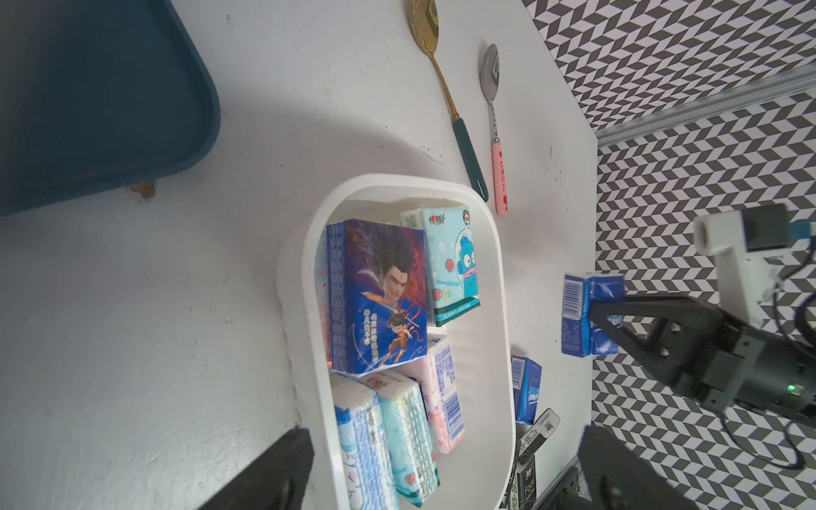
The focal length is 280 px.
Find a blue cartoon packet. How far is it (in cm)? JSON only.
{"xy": [443, 222], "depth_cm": 20.7}
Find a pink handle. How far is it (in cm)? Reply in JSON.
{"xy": [500, 192], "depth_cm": 35.5}
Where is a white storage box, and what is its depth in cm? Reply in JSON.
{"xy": [471, 477], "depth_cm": 25.8}
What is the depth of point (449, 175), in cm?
29.7
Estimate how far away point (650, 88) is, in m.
0.603
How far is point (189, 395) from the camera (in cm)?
14.4
